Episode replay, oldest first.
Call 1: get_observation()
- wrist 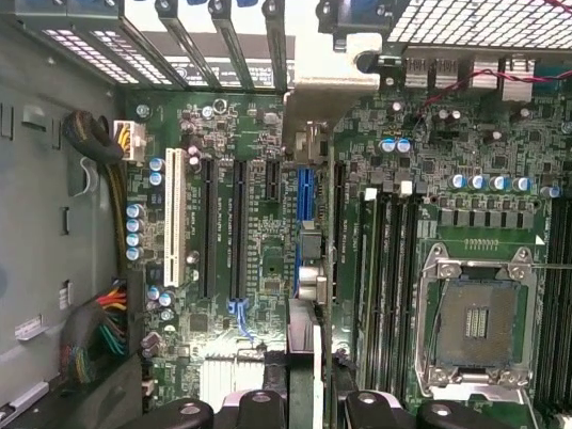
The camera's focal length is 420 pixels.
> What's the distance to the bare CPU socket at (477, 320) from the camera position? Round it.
27 centimetres
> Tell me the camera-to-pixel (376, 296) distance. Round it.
27 centimetres
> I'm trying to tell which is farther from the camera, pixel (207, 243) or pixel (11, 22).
pixel (207, 243)
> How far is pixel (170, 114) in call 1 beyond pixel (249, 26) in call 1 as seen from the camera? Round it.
10 centimetres
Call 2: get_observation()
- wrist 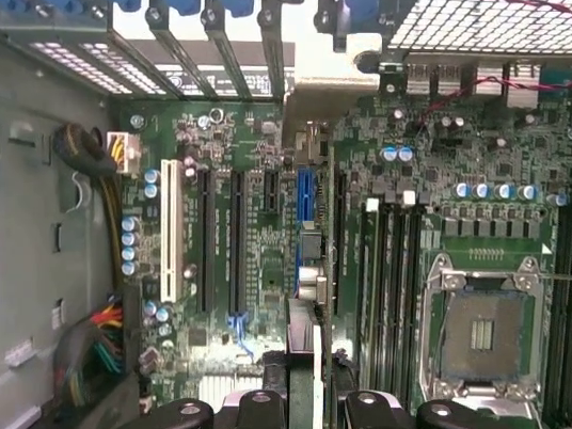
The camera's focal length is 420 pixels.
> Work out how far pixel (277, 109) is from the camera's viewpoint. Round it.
26 centimetres
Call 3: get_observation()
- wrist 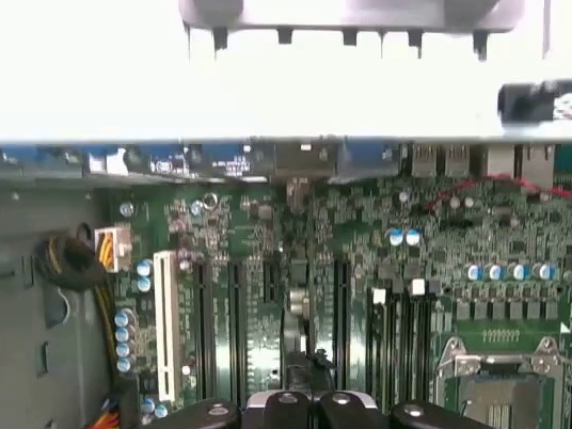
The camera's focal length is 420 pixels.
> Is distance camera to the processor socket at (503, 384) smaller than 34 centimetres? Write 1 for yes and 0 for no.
1
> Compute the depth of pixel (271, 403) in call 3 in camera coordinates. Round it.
11 centimetres
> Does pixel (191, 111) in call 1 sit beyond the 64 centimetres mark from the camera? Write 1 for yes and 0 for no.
0
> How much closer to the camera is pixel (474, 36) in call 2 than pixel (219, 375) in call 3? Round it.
5 centimetres
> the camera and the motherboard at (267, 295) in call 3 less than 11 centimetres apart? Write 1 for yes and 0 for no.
0
